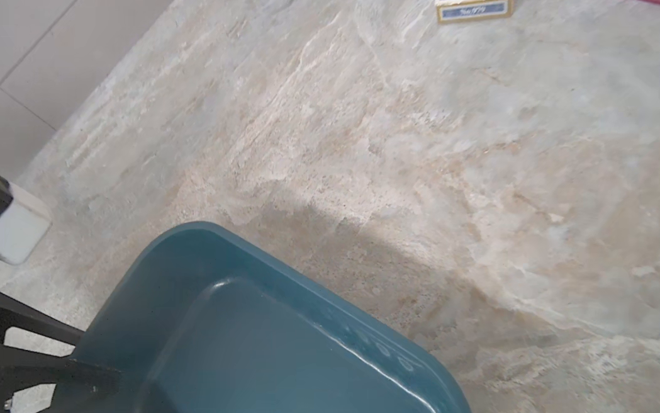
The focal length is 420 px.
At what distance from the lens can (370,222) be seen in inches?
12.35

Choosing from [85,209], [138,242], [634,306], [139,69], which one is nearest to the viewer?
[634,306]

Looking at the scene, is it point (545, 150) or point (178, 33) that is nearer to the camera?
point (545, 150)

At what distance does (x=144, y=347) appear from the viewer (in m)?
0.304

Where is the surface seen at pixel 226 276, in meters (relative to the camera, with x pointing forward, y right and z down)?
(0.322, -0.079, 0.051)

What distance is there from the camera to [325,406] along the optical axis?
0.260 metres

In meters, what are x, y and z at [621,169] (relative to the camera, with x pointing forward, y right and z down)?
(0.265, 0.183, -0.021)

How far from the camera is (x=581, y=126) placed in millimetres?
288

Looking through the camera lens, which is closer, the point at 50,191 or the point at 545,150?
the point at 545,150

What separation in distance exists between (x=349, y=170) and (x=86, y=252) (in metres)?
0.272

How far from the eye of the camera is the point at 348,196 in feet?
1.086

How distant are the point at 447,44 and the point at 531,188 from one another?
147 millimetres

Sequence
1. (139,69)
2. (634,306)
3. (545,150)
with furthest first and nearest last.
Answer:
1. (139,69)
2. (545,150)
3. (634,306)

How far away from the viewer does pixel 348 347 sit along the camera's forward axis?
272 mm

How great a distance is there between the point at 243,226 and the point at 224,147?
90 millimetres

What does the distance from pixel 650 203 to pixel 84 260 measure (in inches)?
18.17

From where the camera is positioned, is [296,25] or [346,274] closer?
[346,274]

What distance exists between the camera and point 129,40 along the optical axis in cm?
62.1

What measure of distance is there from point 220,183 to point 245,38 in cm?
17.0

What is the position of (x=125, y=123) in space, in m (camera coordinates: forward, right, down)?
(0.488, -0.229, -0.084)

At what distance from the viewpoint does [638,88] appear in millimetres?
286

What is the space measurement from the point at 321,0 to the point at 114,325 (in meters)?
0.348

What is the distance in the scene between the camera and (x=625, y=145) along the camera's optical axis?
272 millimetres
